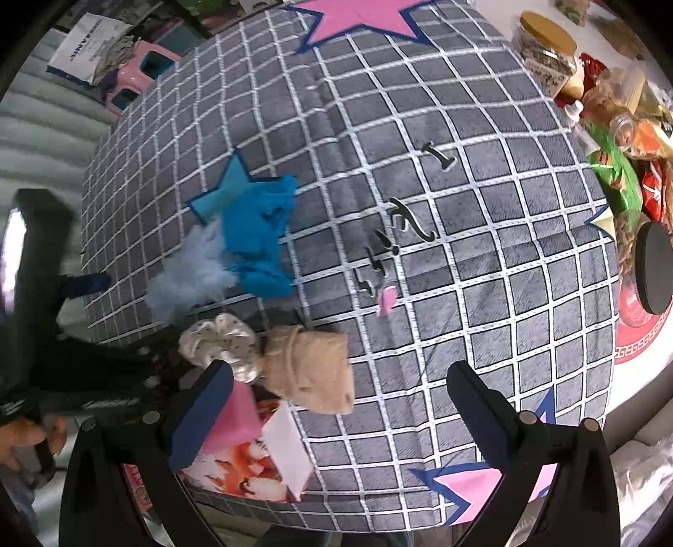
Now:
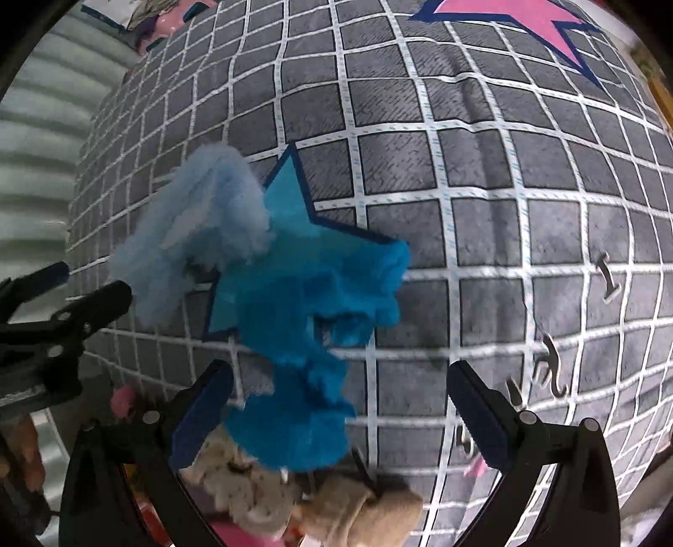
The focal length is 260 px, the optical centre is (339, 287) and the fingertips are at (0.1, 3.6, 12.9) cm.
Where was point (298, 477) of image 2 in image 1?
[260, 338]
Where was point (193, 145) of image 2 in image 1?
[181, 162]
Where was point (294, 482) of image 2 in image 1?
[257, 342]
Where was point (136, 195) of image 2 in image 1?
[145, 202]
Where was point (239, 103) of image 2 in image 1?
[203, 132]
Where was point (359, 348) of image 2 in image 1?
[282, 237]
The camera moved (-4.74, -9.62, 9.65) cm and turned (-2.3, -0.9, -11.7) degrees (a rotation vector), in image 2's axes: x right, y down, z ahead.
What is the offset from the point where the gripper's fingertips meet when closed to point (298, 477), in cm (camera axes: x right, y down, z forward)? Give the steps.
Match in image 1: (260, 338)
Lens distortion: too large to triangulate
Estimated depth ≈ 14.0 cm
Right of the camera ≈ -2.8 cm
Down from the camera ≈ 12.9 cm
Offset = (right, down, depth) − fingertips = (-2.8, 12.9, 14.0) − (0.1, 3.6, 12.9) = (-2.9, 9.3, 1.1) cm
Would closing now pinch that exact spot? no
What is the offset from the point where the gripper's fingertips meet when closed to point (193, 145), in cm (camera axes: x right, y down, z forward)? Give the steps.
Match in image 1: (181, 162)
Lens distortion: too large to triangulate
Estimated depth ≈ 15.3 cm
Right of the camera ≈ -11.1 cm
Down from the camera ≈ -10.8 cm
Offset = (right, down, depth) − fingertips = (-11.1, -10.8, 15.3) − (0.1, 3.6, 12.9) = (-11.2, -14.4, 2.4) cm
Would closing now pinch that exact spot? no
